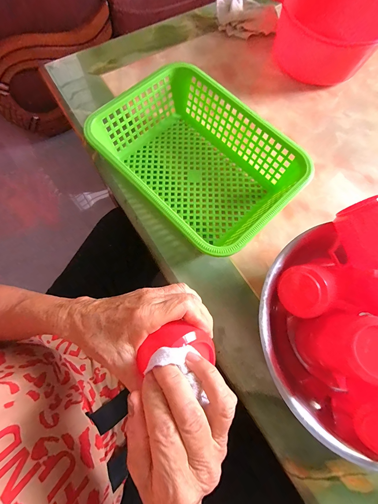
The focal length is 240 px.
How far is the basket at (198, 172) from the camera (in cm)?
39.1
